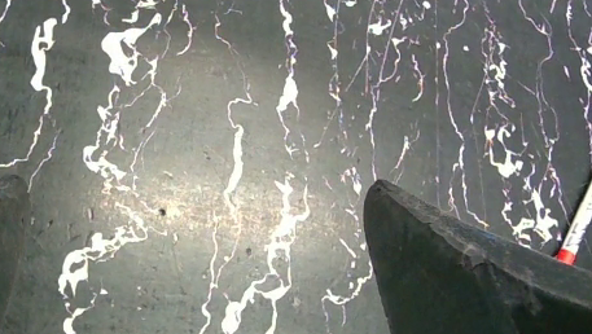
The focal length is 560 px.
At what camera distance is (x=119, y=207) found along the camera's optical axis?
0.353 meters

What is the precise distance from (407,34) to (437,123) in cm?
7.6

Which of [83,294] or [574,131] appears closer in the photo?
[83,294]

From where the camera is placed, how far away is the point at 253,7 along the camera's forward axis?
1.367 ft

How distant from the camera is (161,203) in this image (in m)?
0.364

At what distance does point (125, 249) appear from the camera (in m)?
0.350

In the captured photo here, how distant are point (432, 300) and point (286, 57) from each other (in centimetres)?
32.6

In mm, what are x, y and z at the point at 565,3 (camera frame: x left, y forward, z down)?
(-242, 541, -150)

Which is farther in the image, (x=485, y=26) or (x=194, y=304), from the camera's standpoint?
(x=485, y=26)

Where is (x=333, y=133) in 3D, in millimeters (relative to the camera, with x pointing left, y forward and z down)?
(-26, 424, -25)

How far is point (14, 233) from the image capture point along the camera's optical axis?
0.435ft

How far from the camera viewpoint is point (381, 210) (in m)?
0.143

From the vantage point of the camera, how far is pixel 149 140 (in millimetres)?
368

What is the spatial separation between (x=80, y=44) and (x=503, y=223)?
13.60 inches

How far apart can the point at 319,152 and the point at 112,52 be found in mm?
164

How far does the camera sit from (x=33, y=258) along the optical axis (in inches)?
12.87

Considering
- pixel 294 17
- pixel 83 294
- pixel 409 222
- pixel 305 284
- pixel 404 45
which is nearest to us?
pixel 409 222

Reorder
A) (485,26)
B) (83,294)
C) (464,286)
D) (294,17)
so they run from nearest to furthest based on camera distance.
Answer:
(464,286), (83,294), (294,17), (485,26)

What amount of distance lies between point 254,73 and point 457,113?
0.564 ft

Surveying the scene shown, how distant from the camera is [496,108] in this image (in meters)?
0.487

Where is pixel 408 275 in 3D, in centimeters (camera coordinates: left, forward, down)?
(-2.3, 12.7, 2.3)

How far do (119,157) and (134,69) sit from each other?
0.206 feet

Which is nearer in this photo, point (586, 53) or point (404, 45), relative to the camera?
point (404, 45)
